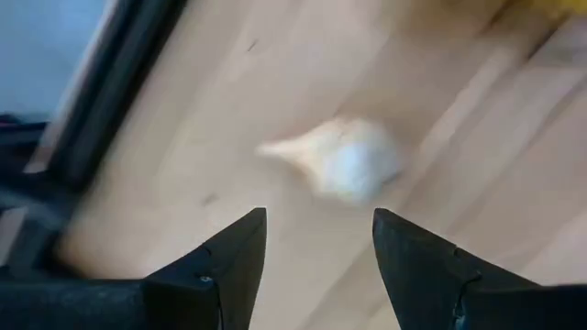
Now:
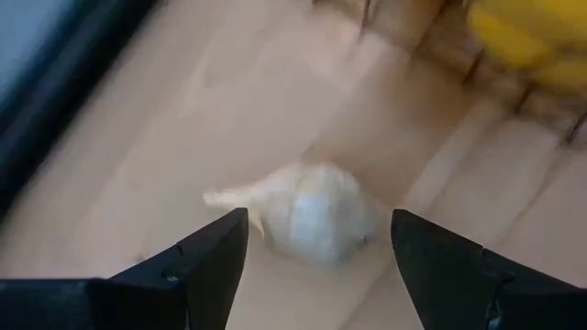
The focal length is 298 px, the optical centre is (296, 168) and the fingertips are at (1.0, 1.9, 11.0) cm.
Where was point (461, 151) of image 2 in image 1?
[479, 94]
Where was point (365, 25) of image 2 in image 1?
out of view
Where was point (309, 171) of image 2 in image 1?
[346, 129]
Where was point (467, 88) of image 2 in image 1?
[491, 27]
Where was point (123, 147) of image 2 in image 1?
[186, 108]
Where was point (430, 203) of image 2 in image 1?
[447, 142]
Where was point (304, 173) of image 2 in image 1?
[342, 131]
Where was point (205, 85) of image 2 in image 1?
[249, 54]
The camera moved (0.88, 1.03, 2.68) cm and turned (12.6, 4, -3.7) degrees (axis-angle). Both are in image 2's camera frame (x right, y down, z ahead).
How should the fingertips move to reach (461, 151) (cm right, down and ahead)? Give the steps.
Same point in image 1: (479, 94)
Lens distortion: small
With the camera's turn undone = (479, 94) rotated by (-12.6, -4, 3.7) degrees = (449, 173)
Shift in y = 173 - 151 = 22 px
Pixels from centre = 173 - 168 = 5 px
Depth = (focal length · move down - pixels from centre · move ahead) / shift = (298 · 1.03 - 5 · 2.68) / 22 = (306.94 - 13.4) / 22 = 293.54 / 22 = 13.3 cm
Right of the camera = (x - centre x) · depth / focal length = (461 - 296) · 13.3 / 298 = 7.4 cm
Down from the camera = (y - centre y) · depth / focal length = (151 - 168) · 13.3 / 298 = -0.8 cm
From the fingertips = (right, down, depth) - fingertips = (7.4, -0.8, 13.3) - (1.0, 1.9, 11.0) = (6.4, -2.7, 2.3) cm
Would closing now pinch that exact spot? no
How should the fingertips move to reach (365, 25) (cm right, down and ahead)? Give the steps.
Same point in image 1: out of view, so can't triangulate
Depth by eye ≈ 13.5 cm
Right of the camera = (x - centre x) · depth / focal length = (365 - 296) · 13.5 / 298 = 3.1 cm
Down from the camera = (y - centre y) · depth / focal length = (25 - 168) · 13.5 / 298 = -6.5 cm
From the fingertips = (right, down, depth) - fingertips = (3.1, -6.5, 13.5) - (1.0, 1.9, 11.0) = (2.1, -8.4, 2.5) cm
Would closing now pinch that exact spot? no
